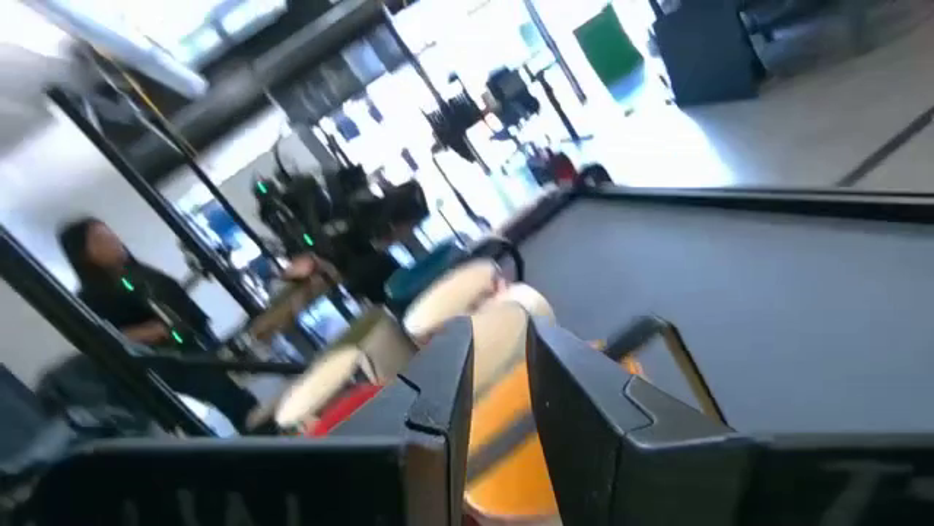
The gap between the jaw tips and the orange mug near x=511, y=425 is about 13 cm.
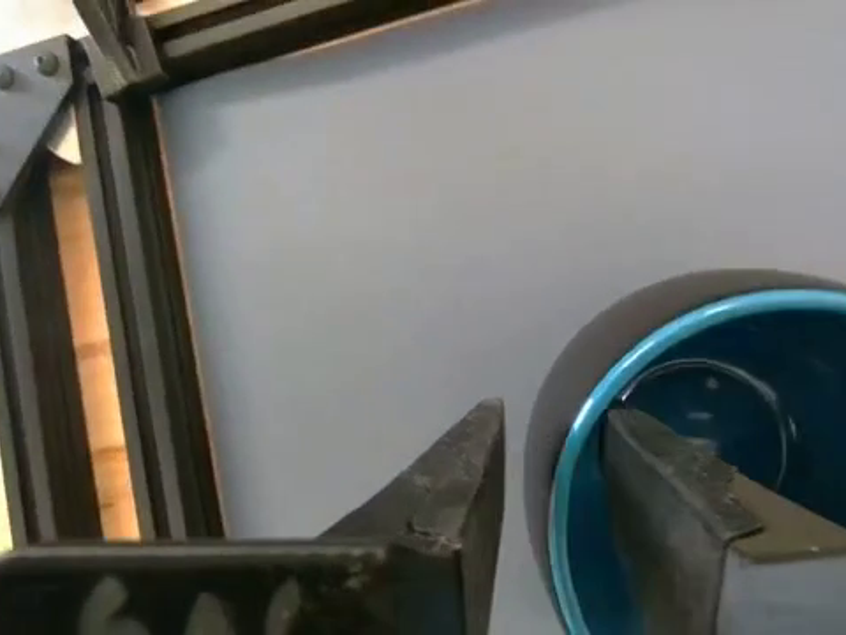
The gap between the jaw tips and the blue mug near x=778, y=440 is about 9 cm.
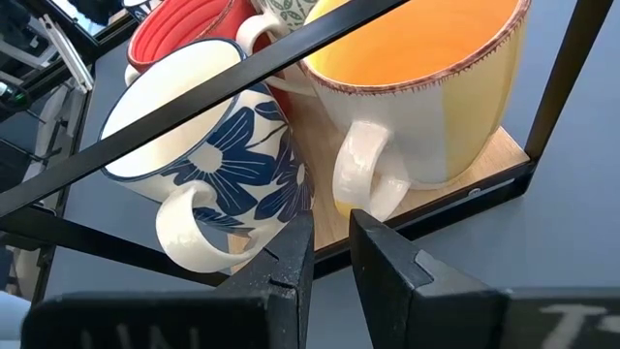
The gap between the jaw tips and the orange mug near x=417, y=87 is about 7 cm.
